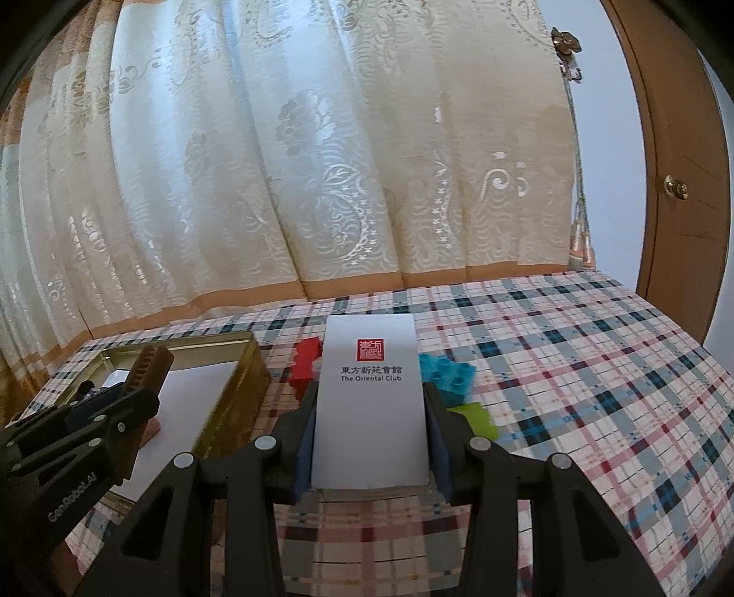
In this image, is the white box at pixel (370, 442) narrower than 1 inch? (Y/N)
N
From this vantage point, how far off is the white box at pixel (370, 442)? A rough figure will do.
It's roughly 0.09 metres from the lens.
